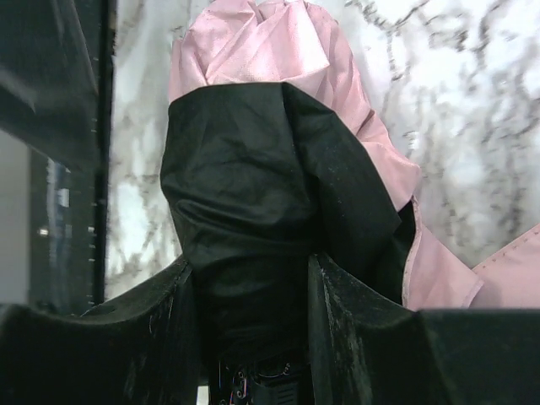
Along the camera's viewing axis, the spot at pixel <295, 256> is 4.2 inches out.
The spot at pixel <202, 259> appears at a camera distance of 4.2 inches.
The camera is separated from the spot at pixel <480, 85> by 4.4 inches.
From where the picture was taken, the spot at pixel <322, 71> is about 3.8 inches away.
